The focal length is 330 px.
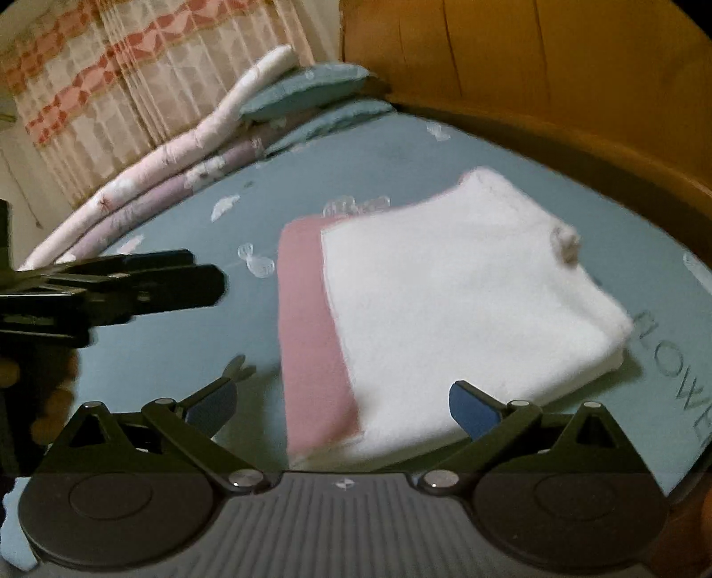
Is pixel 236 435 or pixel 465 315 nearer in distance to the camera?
pixel 465 315

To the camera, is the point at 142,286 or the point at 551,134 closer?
the point at 142,286

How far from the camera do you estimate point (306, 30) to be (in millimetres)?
1756

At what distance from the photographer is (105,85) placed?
1.599m

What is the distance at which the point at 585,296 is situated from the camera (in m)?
0.152

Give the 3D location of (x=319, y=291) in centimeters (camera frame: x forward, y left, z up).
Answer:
(24.6, 1.9, 1.1)

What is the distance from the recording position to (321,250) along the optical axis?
284 mm

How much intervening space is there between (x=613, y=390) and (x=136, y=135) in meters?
2.872

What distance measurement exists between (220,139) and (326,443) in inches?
41.89

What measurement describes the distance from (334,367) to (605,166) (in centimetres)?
35.9

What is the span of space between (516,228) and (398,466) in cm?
17.6

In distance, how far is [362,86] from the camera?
0.897 meters

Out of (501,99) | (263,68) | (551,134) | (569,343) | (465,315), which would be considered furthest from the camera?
(263,68)

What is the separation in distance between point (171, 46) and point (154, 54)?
0.467ft

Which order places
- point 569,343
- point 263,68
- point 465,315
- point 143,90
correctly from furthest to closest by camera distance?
point 143,90, point 263,68, point 465,315, point 569,343

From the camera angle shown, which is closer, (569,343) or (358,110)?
(569,343)

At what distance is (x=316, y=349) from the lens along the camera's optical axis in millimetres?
217

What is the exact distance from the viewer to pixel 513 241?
0.655 feet

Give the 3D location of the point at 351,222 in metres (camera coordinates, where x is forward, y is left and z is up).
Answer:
(0.302, -0.006, 0.076)

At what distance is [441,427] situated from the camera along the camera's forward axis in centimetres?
15.7

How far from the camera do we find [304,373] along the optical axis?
0.698ft

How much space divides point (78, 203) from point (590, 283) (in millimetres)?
3313

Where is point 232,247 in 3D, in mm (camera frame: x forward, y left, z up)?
(514, 183, 94)
